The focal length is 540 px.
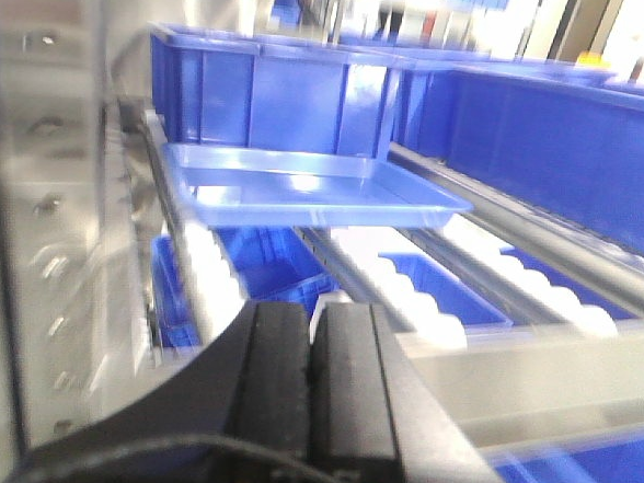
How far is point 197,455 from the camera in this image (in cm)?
6.5

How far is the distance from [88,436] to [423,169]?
0.810 m

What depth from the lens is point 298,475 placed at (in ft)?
0.232

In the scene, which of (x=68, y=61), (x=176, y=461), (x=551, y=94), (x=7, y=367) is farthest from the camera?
(x=551, y=94)

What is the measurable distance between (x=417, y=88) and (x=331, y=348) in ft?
2.929

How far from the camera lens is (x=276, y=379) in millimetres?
87

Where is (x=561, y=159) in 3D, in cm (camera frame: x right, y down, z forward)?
(31.1, -10.8, 71.9)

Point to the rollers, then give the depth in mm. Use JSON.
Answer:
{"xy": [209, 282], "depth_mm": 410}

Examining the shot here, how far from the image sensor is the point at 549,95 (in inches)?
28.49

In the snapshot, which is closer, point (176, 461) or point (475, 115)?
point (176, 461)

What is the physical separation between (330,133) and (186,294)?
492mm

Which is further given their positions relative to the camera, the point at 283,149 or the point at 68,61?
the point at 283,149

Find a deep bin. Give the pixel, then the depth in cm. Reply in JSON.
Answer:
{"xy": [264, 89], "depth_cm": 75.8}

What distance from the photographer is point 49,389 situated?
382 mm

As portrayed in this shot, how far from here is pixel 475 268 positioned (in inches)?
22.77

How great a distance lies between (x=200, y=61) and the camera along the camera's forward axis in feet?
2.320

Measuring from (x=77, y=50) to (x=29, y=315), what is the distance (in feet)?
0.572

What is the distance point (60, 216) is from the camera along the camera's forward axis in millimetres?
327

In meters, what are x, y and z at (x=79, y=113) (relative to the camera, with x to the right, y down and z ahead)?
(-0.138, -0.073, 0.303)
